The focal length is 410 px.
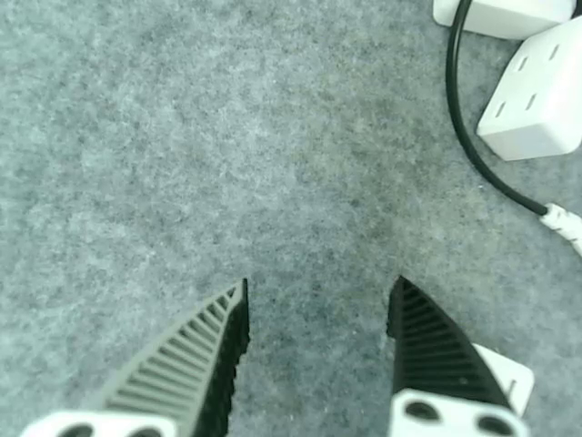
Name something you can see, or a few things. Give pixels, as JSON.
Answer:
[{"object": "outlet block", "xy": [532, 100]}]

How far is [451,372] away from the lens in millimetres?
82

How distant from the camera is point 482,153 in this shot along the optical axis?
16.1cm

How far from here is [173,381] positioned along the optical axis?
8.4cm

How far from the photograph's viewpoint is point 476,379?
7.9 centimetres

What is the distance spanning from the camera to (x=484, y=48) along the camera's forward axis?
6.40 inches

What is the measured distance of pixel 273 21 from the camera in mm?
152
